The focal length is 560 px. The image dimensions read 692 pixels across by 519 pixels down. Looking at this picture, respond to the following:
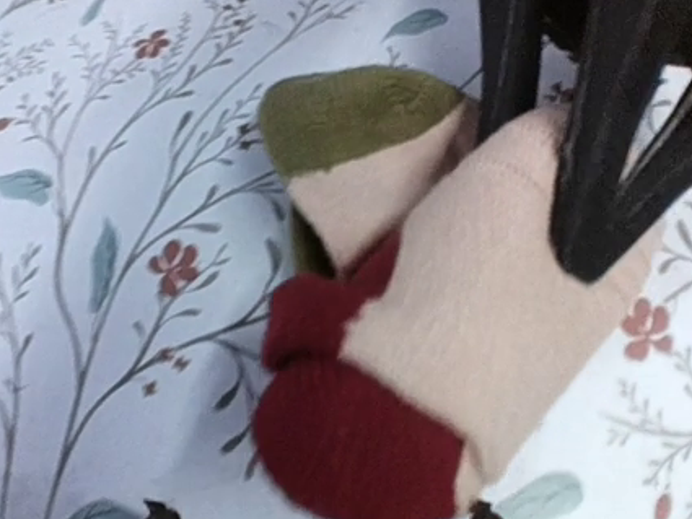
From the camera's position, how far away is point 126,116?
166mm

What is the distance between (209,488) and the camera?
4.87 inches

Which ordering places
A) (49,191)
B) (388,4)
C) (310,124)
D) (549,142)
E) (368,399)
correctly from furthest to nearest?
(388,4) > (49,191) > (310,124) > (549,142) > (368,399)

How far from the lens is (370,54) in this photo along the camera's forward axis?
0.573 ft

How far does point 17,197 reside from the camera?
0.156m

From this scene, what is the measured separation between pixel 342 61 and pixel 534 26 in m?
0.074

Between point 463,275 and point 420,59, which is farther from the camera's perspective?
point 420,59

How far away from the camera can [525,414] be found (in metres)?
0.092

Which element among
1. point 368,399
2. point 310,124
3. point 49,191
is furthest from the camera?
point 49,191

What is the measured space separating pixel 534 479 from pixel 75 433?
11.7cm

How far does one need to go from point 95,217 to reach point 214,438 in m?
0.074

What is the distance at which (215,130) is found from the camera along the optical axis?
0.535 ft

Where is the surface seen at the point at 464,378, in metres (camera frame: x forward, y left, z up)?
(0.081, -0.018, -0.018)

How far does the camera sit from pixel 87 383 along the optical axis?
13.3 centimetres

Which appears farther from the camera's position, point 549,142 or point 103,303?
point 103,303

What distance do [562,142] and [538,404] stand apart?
0.050 metres

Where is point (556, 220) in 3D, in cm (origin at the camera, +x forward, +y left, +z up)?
(10.1, -4.0, 0.7)

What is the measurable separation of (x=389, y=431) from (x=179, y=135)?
12.2 cm

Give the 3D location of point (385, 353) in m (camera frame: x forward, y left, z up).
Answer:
(0.078, -0.006, -0.013)

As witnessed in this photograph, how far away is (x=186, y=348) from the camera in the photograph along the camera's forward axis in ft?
0.450

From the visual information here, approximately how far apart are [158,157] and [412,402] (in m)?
0.118

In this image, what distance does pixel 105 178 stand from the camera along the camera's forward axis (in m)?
0.157
